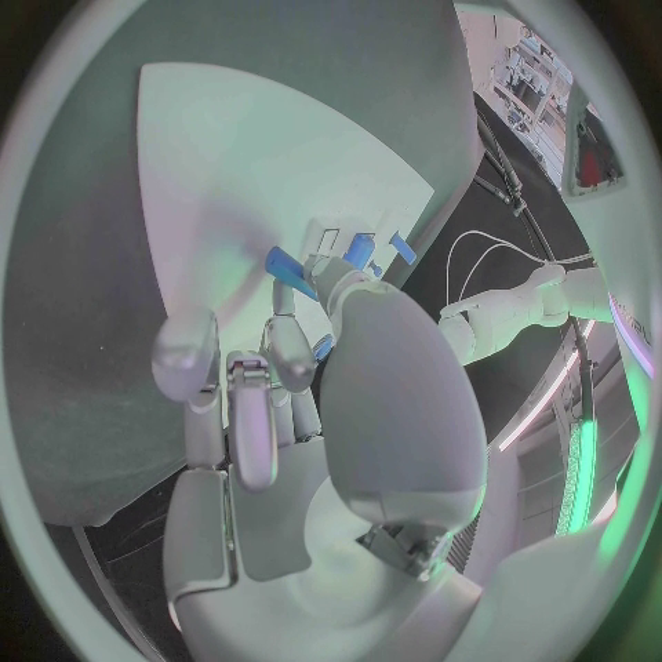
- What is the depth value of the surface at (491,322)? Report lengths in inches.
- ~11.3 inches
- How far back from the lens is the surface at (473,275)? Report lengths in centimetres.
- ~56.7 centimetres
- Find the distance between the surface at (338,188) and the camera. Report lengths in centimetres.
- ~13.0 centimetres
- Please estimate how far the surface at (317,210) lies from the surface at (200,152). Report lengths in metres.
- ~0.091 metres
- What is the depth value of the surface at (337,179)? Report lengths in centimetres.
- ~12.2 centimetres
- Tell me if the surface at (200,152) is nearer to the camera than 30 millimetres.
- no
